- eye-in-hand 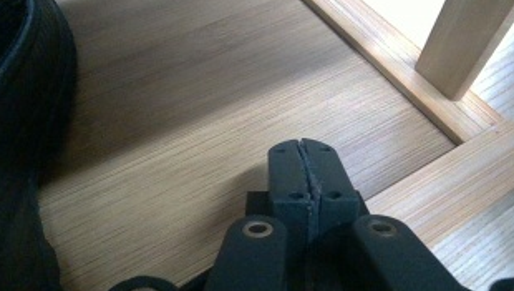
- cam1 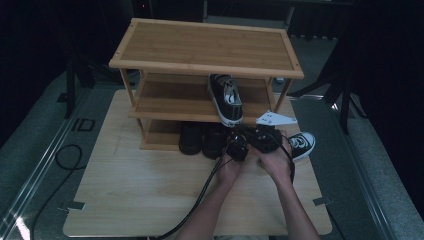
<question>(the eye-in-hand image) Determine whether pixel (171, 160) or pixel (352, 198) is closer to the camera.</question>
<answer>pixel (352, 198)</answer>
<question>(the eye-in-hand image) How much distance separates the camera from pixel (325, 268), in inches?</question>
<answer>3.0 inches</answer>
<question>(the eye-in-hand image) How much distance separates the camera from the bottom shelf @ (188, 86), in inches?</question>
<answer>5.5 inches</answer>
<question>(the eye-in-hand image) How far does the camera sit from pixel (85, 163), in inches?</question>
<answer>4.7 inches</answer>
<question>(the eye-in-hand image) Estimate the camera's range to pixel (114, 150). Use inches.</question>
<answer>4.9 inches</answer>
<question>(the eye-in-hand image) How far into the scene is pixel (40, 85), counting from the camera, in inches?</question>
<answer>4.6 inches</answer>
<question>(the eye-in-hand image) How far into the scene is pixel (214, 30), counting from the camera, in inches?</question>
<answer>6.2 inches</answer>
